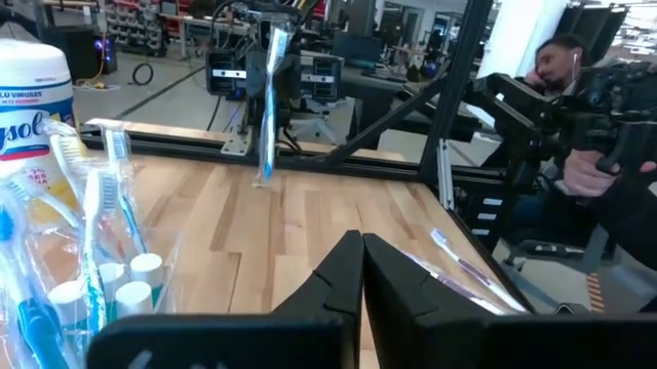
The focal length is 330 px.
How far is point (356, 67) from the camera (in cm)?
123.9
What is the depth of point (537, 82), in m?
1.495
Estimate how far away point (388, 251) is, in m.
0.090
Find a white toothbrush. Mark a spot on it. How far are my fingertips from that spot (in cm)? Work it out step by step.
Where the fingertips would meet: at (362, 245), depth ≈ 11.0 cm
White toothbrush: at (101, 180), depth ≈ 21.8 cm
Forward = object depth - fingertip depth = 21.8 - 11.0 = 10.8 cm
Right of the fingertips ≈ -16.2 cm
Down from the fingertips ≈ -2.3 cm
Total distance = sqrt(forward^2 + right^2 + down^2) = sqrt(10.8^2 + (-16.2)^2 + (-2.3)^2) = 19.6 cm
